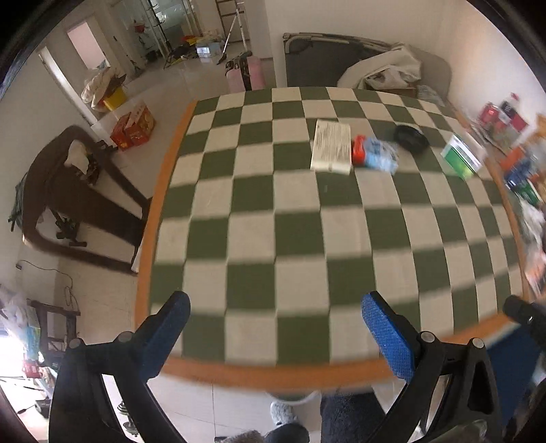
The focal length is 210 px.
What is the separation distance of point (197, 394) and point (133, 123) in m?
2.096

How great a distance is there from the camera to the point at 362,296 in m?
0.269

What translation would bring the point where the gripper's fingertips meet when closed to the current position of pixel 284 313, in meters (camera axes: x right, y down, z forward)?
(0.012, 0.078, 0.140)

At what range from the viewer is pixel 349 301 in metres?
0.269

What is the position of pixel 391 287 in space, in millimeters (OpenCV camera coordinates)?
(171, 83, 268)

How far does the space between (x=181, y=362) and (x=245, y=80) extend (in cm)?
145.8

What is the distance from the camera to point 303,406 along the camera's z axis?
740 millimetres

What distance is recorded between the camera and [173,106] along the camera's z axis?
179.8cm

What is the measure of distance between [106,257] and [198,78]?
102.35 inches

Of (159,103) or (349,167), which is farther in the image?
(159,103)

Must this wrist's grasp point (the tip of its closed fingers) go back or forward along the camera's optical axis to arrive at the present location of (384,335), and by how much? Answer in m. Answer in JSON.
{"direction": "back", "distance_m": 0.051}

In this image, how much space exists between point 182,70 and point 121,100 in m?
1.118

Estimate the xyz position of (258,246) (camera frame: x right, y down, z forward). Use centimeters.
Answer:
(-2.6, 2.2, 31.1)

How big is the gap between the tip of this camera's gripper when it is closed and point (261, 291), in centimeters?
16.3

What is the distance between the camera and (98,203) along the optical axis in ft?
1.678

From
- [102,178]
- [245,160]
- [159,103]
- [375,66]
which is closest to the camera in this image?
[245,160]

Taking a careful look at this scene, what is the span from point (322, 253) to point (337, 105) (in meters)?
0.383

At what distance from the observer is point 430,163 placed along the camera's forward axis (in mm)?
348

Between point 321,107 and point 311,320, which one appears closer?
point 311,320

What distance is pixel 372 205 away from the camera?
1.054 feet

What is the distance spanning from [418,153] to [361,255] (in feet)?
0.940

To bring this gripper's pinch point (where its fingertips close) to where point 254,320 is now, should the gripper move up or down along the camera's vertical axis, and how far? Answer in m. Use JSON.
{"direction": "down", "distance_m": 0.089}

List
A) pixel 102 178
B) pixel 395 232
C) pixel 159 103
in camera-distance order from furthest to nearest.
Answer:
pixel 159 103
pixel 102 178
pixel 395 232

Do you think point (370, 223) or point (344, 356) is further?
point (370, 223)

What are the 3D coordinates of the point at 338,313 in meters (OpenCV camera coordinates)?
(0.086, 0.114, 0.264)

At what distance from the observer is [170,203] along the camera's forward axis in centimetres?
35.6

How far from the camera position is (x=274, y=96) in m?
0.466
